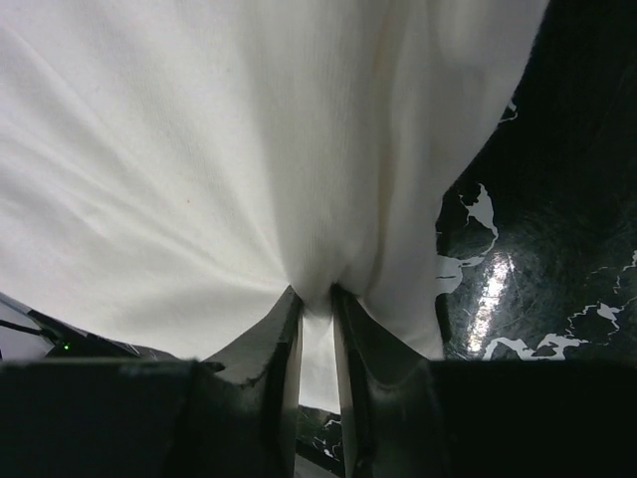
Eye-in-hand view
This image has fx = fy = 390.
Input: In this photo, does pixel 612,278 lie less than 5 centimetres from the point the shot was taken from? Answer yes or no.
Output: no
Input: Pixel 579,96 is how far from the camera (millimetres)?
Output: Somewhere near 77 millimetres.
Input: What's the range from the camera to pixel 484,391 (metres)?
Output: Its depth is about 0.032 metres.
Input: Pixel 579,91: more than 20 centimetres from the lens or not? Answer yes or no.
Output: no
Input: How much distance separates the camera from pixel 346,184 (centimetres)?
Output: It's 9.9 centimetres away.
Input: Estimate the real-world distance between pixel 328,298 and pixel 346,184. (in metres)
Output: About 0.047 metres.
